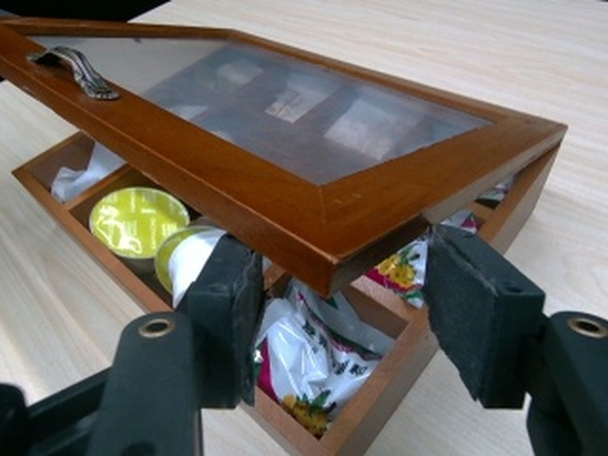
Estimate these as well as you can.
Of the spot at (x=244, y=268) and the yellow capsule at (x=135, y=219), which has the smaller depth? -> The spot at (x=244, y=268).
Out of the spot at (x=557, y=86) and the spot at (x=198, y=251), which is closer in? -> The spot at (x=198, y=251).
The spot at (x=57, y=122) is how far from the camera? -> Approx. 39.3 centimetres.
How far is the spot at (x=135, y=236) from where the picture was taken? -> Approx. 22.7 centimetres.
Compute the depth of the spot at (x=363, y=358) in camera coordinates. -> Approx. 17.5 centimetres.
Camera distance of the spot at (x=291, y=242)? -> Approx. 7.7 centimetres.
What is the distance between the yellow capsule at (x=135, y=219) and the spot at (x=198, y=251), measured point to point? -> Approx. 6.7 centimetres.
